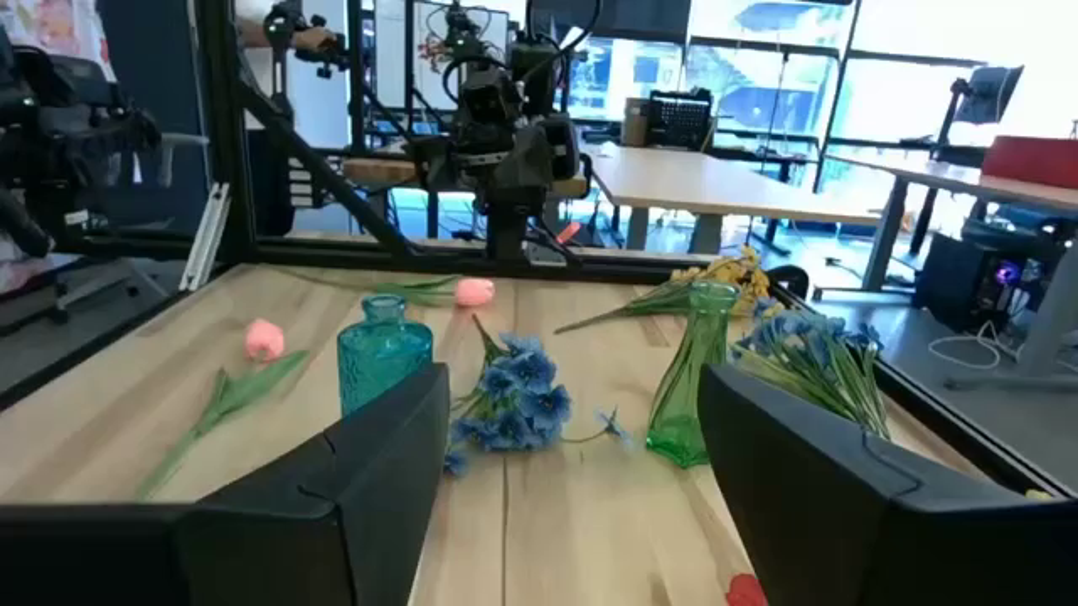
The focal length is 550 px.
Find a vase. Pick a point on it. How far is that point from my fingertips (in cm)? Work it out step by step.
Where the fingertips would meet: at (587, 390), depth ≈ 10.9 cm
Vase: at (676, 438), depth ≈ 39.4 cm
Forward = object depth − fingertip depth = 39.4 − 10.9 = 28.5 cm
Right of the fingertips ≈ 9.2 cm
Down from the fingertips ≈ 8.3 cm
Straight-line distance = √(forward² + right² + down²) = √(28.5² + 9.2² + 8.3²) = 31.1 cm
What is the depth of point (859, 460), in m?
0.066
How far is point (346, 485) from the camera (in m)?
0.060
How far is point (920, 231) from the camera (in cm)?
363.0
